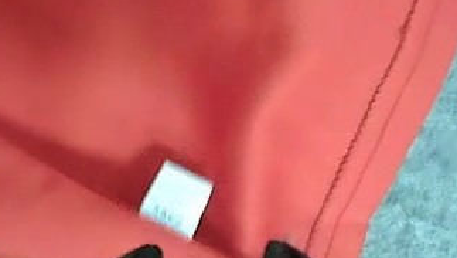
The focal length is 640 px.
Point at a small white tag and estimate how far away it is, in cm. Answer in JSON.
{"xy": [173, 197], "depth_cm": 18.0}
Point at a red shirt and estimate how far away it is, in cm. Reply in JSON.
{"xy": [106, 26], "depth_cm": 17.0}
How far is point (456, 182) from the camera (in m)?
0.193
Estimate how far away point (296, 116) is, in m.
0.174
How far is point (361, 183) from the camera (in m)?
0.185
